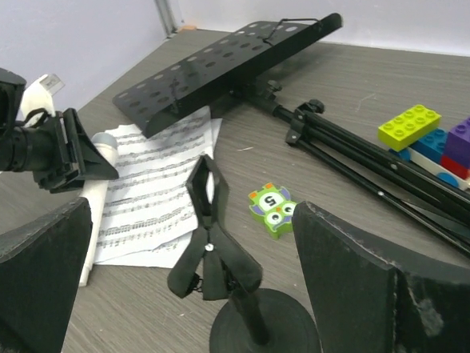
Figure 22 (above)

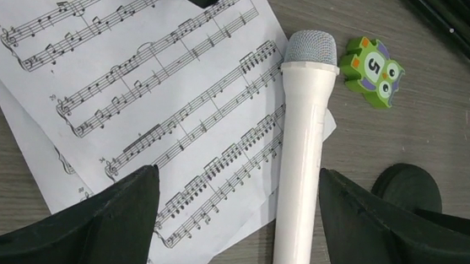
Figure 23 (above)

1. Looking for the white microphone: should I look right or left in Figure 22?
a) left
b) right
a)
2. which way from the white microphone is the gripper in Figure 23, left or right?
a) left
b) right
a)
